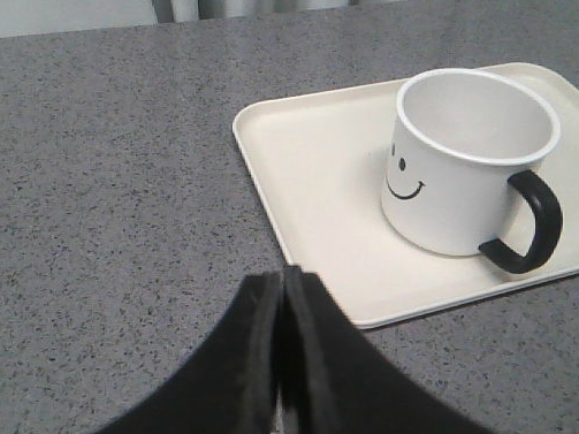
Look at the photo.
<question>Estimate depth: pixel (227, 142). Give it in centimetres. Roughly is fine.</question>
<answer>44 centimetres</answer>
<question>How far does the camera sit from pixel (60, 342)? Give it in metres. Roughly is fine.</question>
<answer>0.31 metres</answer>
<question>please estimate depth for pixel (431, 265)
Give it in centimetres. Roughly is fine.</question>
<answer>36 centimetres</answer>
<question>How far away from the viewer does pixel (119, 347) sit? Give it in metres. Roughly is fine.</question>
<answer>0.31 metres</answer>
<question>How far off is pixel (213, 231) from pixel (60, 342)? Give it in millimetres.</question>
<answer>111 millimetres</answer>
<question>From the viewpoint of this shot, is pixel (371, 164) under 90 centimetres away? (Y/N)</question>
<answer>Y</answer>
